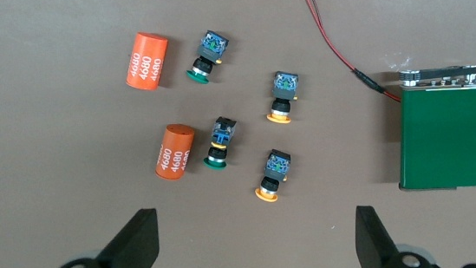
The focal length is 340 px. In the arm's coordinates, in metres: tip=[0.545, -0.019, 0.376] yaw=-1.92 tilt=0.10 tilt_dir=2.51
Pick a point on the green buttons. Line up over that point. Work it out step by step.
Green buttons: pixel (207, 55)
Spot straight below the gripper: (280, 85)
Offset right in the image ~ -0.109 m
Offset up in the image ~ 0.048 m
Image right, in the arm's axes = (cos(yaw), sin(yaw)) = (cos(-1.92), sin(-1.92)) = (-0.342, -0.940)
Image up, in the arm's axes = (-sin(yaw), cos(yaw)) = (0.940, -0.342)
Move = offset right * image right + offset up * image up = -0.109 * (-0.342, -0.940) + 0.048 * (0.940, -0.342) = (0.082, 0.086) m
Target = tip + move = (0.545, -0.019) + (0.082, 0.086) = (0.627, 0.067) m
Distance to move = sqrt(0.082**2 + 0.086**2) = 0.119 m
Already lined up (within 0.02 m)? 0.119 >= 0.02, so no
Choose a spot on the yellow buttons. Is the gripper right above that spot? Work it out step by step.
Yellow buttons: pixel (272, 176)
Spot straight below the gripper: (280, 85)
Offset right in the image ~ -0.015 m
Offset up in the image ~ -0.148 m
Image right, in the arm's axes = (cos(yaw), sin(yaw)) = (cos(-1.92), sin(-1.92)) = (-0.342, -0.940)
Image up, in the arm's axes = (-sin(yaw), cos(yaw)) = (0.940, -0.342)
Move = offset right * image right + offset up * image up = -0.015 * (-0.342, -0.940) + (-0.148) * (0.940, -0.342) = (-0.134, 0.065) m
Target = tip + move = (0.545, -0.019) + (-0.134, 0.065) = (0.411, 0.046) m
Distance to move = sqrt((-0.134)**2 + 0.065**2) = 0.149 m
Lined up (within 0.02 m)? 0.149 >= 0.02, so no
